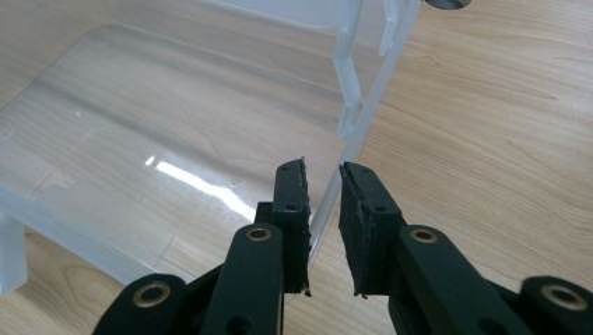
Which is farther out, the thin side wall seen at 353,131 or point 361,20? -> point 361,20
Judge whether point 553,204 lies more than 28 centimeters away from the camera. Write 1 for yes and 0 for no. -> 0
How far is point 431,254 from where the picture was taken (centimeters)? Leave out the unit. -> 6.5
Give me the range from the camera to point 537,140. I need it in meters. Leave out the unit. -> 0.224
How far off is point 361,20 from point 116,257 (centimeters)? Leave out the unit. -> 29.2
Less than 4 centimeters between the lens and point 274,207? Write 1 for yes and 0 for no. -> 0
